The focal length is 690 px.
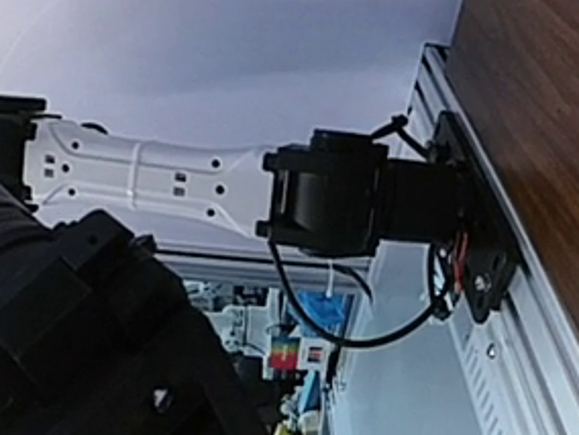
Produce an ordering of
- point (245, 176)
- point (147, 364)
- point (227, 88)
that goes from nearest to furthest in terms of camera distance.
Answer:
point (147, 364), point (245, 176), point (227, 88)

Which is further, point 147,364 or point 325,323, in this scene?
point 325,323

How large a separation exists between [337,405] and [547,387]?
1.976 ft

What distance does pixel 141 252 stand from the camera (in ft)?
0.58

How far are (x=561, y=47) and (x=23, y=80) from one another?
1.768 feet

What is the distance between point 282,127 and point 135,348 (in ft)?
1.87

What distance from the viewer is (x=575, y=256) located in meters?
0.35

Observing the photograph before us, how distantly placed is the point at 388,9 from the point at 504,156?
238 millimetres

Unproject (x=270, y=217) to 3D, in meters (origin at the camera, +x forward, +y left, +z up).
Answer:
(0.471, 0.013, 0.000)

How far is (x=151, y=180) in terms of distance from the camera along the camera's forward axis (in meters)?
0.48

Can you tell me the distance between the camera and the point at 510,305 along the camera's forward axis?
1.430ft

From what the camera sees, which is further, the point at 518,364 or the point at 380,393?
the point at 380,393

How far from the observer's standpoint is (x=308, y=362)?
1.01 metres

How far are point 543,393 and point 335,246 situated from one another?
17.1 centimetres

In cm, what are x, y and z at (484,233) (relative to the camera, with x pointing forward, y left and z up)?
(46.3, -13.4, -1.2)

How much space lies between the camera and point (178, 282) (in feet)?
0.59

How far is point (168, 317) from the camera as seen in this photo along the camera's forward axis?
0.18m

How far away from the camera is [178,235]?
0.79 metres

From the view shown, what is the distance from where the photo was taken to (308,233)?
466mm

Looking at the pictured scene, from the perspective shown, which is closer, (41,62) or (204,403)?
(204,403)

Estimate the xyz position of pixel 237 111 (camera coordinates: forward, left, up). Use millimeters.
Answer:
(713, 54, 109)

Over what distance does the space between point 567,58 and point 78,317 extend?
32.5 centimetres

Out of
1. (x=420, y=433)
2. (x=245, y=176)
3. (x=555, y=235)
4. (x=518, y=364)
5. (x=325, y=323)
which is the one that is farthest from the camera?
(x=325, y=323)
